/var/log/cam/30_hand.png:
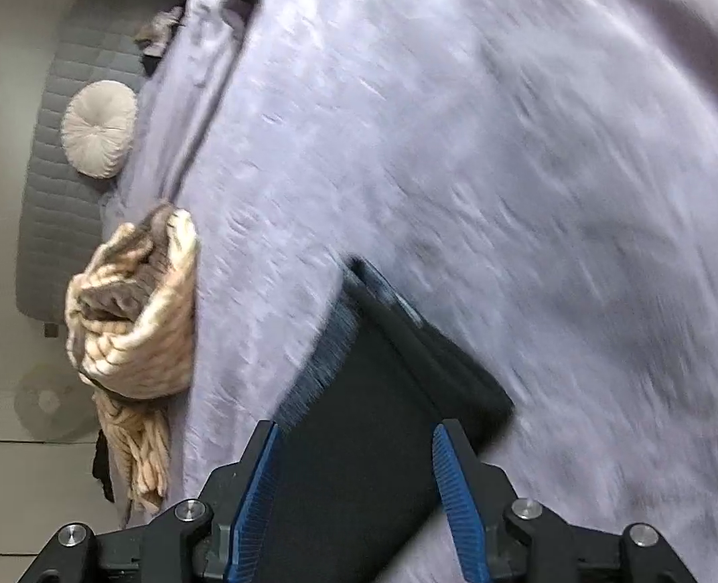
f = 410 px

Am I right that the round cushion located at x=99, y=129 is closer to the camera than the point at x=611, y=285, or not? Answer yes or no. No.
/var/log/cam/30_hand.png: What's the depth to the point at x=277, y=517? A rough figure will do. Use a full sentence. Seen from the camera, the point at x=277, y=517 lies at a depth of 29 cm.
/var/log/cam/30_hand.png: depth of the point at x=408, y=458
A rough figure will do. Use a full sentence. Judging by eye, the point at x=408, y=458 is 20 cm from the camera.
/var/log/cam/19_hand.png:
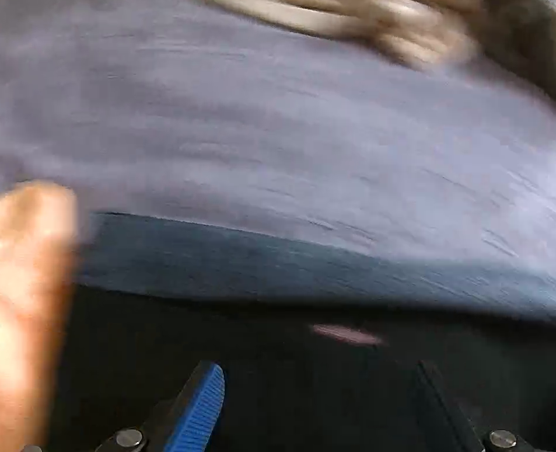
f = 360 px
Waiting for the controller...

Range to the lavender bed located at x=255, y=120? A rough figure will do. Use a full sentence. The lavender bed located at x=255, y=120 is at a depth of 25 cm.
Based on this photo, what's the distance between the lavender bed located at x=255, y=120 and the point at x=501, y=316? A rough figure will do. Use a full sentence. distance from the lavender bed located at x=255, y=120 to the point at x=501, y=316 is roughly 21 cm
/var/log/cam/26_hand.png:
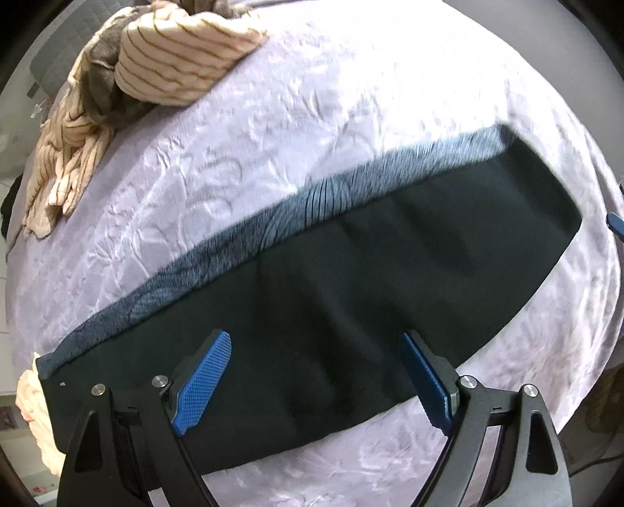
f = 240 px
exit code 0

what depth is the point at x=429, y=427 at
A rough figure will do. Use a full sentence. Measured from the camera, the point at x=429, y=427 is 12 cm away.
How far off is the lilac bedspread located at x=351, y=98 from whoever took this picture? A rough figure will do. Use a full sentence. Measured from the camera, the lilac bedspread located at x=351, y=98 is 19 cm away.
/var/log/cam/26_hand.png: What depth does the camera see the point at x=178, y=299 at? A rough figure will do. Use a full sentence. From the lens, the point at x=178, y=299 is about 18 cm away.
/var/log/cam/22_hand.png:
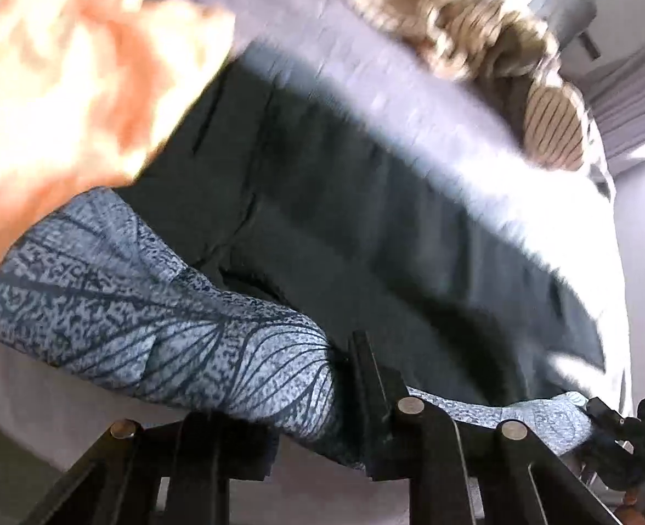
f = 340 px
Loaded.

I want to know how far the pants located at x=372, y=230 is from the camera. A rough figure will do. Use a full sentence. The depth of the pants located at x=372, y=230 is 28 cm.
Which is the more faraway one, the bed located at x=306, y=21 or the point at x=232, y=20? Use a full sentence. Seen from the camera, of the bed located at x=306, y=21 and the point at x=232, y=20 the further one is the bed located at x=306, y=21.
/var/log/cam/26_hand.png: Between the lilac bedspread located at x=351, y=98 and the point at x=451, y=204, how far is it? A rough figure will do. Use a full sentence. The distance from the point at x=451, y=204 to the lilac bedspread located at x=351, y=98 is 14 cm.
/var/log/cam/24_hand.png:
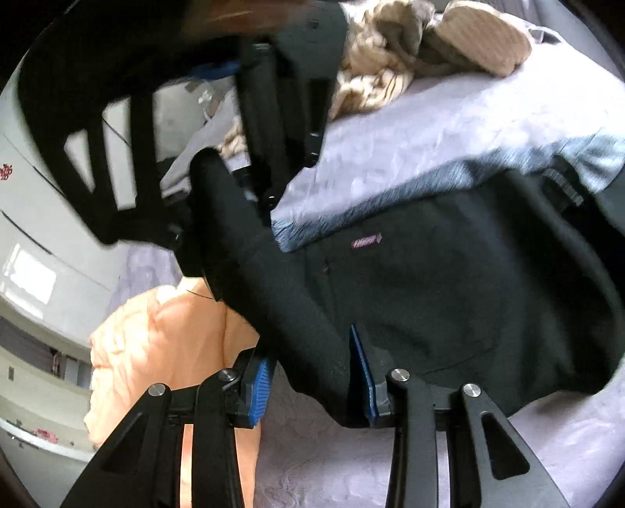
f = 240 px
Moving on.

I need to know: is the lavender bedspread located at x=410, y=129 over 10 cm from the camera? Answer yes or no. Yes.
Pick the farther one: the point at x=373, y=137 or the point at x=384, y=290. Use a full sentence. Of the point at x=373, y=137 and the point at x=384, y=290, the one farther from the camera is the point at x=373, y=137.
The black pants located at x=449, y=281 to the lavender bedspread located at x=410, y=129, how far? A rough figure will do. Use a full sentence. The lavender bedspread located at x=410, y=129 lies at a distance from the black pants located at x=449, y=281 of about 21 cm.
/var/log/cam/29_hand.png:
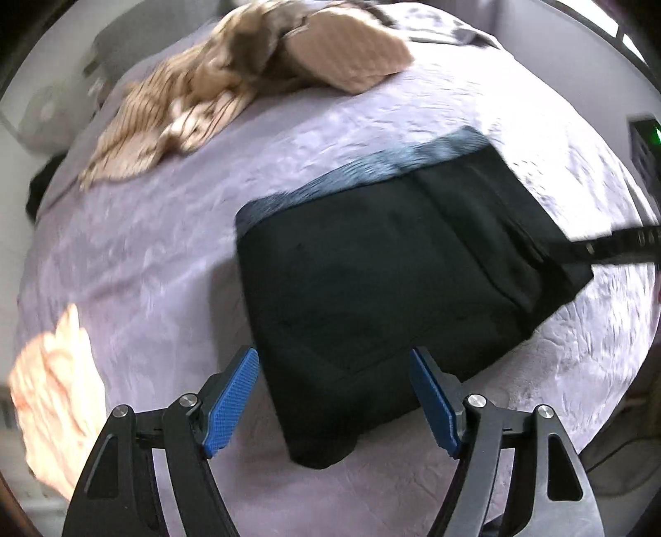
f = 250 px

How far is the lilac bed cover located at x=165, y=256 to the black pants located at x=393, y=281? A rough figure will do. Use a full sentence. A string stretched from the lilac bed cover located at x=165, y=256 to the black pants located at x=393, y=281 would measure 25 cm.
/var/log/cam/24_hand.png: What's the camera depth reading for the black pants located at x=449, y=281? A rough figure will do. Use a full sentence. The z-distance from the camera to the black pants located at x=449, y=281 is 13 cm.
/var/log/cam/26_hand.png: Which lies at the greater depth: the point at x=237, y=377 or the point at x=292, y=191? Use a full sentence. Between the point at x=292, y=191 and the point at x=237, y=377, the one that lies farther from the camera is the point at x=292, y=191.
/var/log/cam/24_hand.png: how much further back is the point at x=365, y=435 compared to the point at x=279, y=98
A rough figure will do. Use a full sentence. The additional distance from the camera to the point at x=365, y=435, beyond the point at x=279, y=98, is 4 cm.
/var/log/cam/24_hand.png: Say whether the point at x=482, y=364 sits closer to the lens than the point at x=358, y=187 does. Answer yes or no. Yes.
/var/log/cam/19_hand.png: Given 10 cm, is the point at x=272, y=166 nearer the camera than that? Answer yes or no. No.
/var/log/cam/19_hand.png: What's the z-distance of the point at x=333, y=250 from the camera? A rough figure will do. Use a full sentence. The camera sees the point at x=333, y=250 at a depth of 21 cm.
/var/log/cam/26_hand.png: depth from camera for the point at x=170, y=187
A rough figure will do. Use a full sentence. The distance from the camera to the point at x=170, y=187 is 19 cm.
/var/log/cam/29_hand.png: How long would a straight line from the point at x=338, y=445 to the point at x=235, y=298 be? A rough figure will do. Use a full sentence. The distance from the point at x=338, y=445 to the point at x=235, y=298 is 15 cm.
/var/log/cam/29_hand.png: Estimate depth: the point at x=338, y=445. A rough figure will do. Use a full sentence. The distance between the camera and the point at x=338, y=445 comes out to 13 cm.
